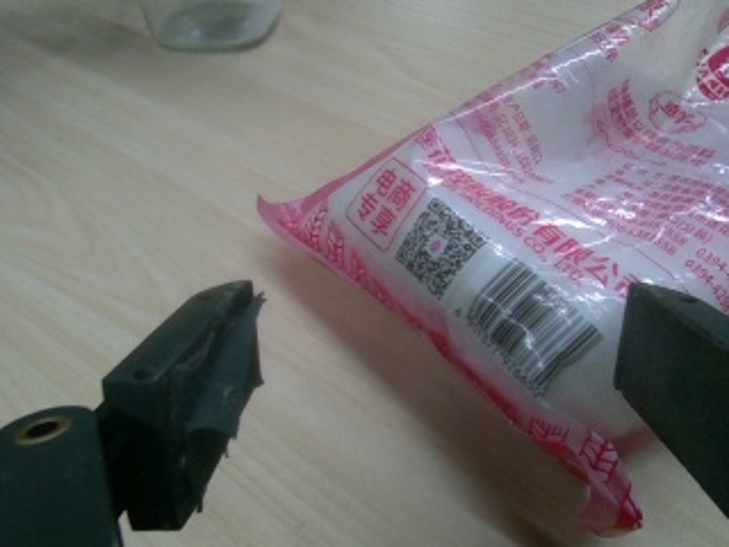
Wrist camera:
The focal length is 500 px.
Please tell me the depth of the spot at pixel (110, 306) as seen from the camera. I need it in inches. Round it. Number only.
8

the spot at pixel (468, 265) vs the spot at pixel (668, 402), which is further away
spot at pixel (468, 265)

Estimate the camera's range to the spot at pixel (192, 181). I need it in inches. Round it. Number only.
9

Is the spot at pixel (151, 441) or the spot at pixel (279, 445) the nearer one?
spot at pixel (151, 441)

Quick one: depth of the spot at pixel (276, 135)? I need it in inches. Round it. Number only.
10

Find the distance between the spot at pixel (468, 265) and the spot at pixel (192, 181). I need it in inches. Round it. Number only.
6

